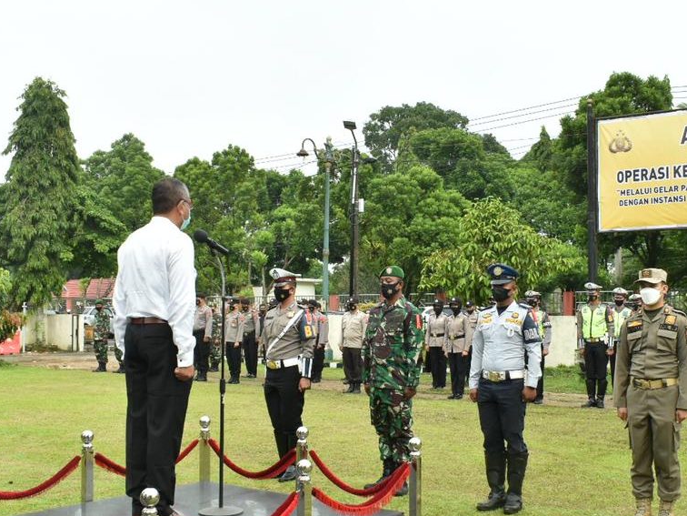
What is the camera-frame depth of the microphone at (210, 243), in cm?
528.9
